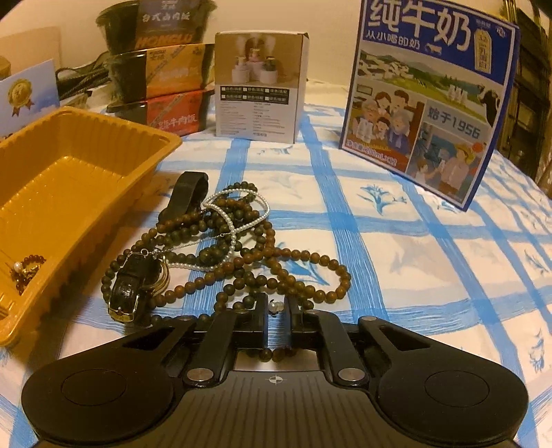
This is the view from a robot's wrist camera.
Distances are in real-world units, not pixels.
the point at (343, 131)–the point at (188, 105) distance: 0.261 m
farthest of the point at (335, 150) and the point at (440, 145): The point at (335, 150)
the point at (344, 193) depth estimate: 0.284 m
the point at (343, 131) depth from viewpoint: 0.374 m
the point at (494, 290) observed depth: 0.179 m
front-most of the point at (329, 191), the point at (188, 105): The point at (329, 191)
